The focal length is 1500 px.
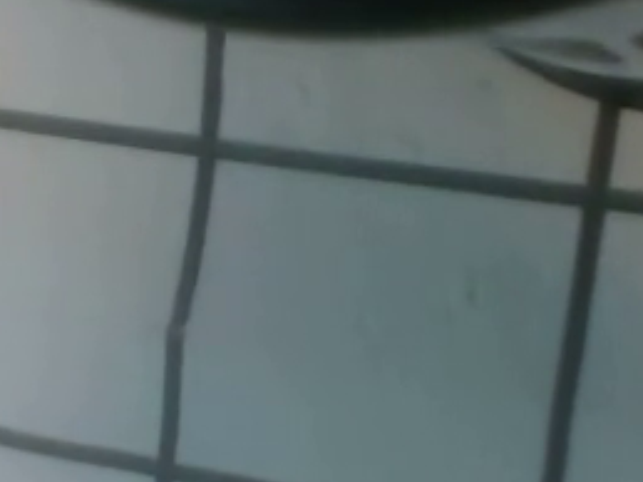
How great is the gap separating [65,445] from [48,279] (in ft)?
0.071

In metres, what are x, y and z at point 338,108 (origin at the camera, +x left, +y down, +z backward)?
(-0.002, -0.015, -0.178)

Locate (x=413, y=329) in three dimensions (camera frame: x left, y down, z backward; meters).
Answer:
(-0.011, 0.010, -0.173)

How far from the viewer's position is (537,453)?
167mm

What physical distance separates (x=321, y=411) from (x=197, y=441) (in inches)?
0.69

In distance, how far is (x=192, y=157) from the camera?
0.186m

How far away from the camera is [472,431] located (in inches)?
6.69

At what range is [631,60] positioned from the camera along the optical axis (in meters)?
0.125

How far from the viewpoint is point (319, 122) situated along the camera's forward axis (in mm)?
179

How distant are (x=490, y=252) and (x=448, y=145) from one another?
1.3 cm

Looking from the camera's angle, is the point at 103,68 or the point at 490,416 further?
the point at 103,68

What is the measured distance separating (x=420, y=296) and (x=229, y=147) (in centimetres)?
3.1

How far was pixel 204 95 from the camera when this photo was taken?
0.608 feet

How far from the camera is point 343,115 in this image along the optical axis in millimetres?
177

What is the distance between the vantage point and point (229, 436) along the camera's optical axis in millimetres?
183

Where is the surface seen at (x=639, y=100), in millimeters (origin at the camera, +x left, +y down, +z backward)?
(-34, -15, -160)

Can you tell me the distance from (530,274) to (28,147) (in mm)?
69

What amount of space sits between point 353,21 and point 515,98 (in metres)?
0.090

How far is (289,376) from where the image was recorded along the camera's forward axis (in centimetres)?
18.0
